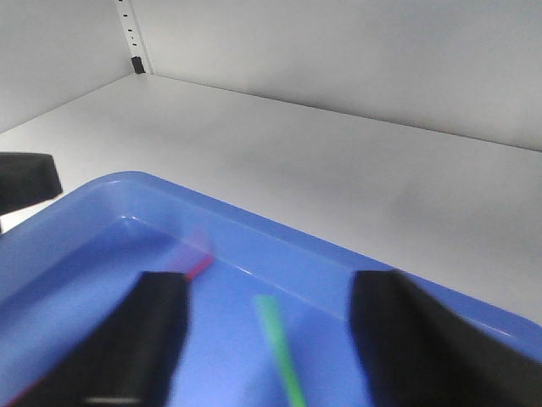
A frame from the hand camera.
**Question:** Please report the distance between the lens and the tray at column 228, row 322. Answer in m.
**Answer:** 0.241

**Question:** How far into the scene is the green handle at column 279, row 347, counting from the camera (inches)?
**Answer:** 8.9

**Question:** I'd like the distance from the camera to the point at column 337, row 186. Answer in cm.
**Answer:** 33.3

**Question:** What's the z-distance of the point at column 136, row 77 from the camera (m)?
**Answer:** 0.591

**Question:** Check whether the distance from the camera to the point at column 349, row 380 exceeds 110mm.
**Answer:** yes

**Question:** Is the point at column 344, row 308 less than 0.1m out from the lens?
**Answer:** no

